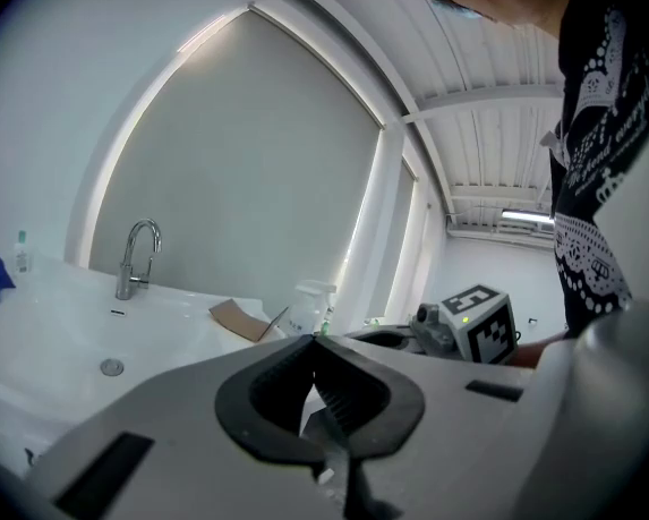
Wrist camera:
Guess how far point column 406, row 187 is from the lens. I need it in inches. 81.8 in
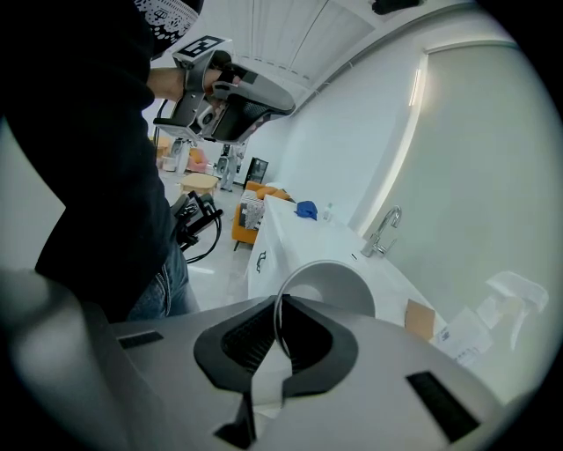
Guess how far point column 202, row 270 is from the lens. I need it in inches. 41.5 in
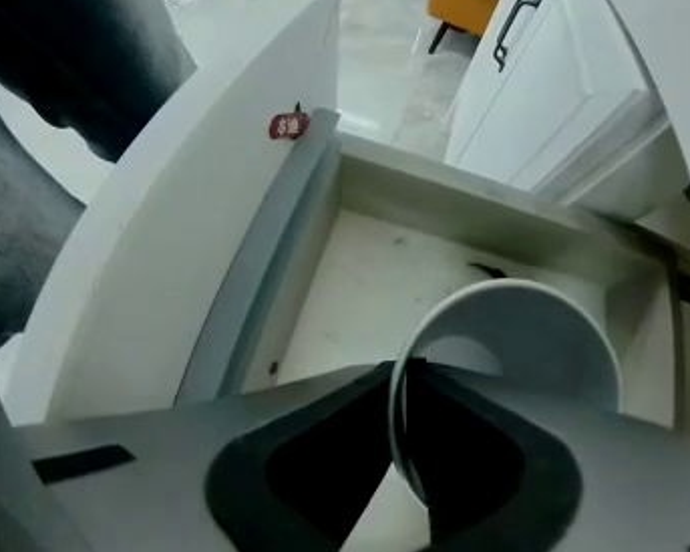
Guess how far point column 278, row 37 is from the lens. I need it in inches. 3.0 in
